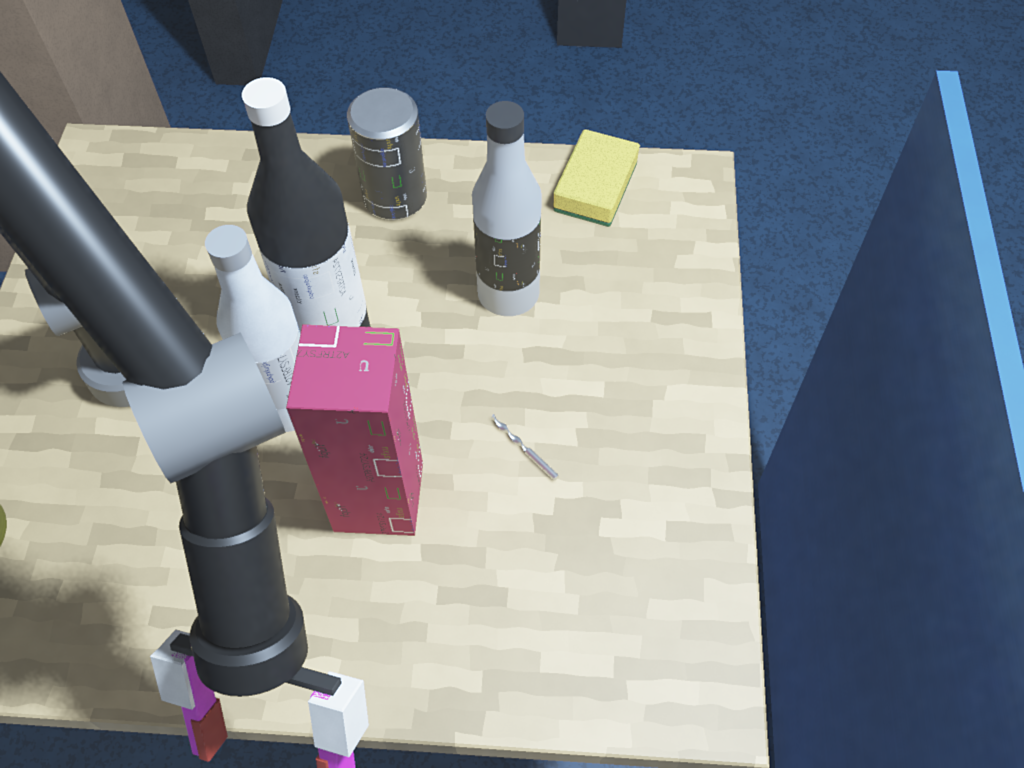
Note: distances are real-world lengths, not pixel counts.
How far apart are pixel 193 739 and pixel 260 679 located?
0.399 ft

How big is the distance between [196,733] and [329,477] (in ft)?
0.668

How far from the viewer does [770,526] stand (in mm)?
1669

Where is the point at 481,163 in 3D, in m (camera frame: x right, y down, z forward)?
(-0.032, -0.233, 1.103)

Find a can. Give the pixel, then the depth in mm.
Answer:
(388,152), 978 mm

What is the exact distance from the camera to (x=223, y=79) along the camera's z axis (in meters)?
2.295

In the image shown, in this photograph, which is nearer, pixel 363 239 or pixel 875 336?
pixel 363 239

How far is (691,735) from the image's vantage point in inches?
31.30

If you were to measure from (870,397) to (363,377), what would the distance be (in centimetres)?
67.9

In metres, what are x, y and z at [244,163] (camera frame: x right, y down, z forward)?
(-0.283, -0.233, 1.107)

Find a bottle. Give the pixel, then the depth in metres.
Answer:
(300,219), 0.805 metres

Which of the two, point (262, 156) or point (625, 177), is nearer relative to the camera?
point (262, 156)

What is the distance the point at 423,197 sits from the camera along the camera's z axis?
41.74 inches

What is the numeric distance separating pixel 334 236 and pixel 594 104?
154.9cm

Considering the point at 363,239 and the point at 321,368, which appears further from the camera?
the point at 363,239

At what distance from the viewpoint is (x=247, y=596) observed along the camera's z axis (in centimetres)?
58.9

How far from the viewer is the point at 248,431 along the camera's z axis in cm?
53.9

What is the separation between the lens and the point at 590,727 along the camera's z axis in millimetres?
799

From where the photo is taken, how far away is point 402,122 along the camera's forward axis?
38.06 inches
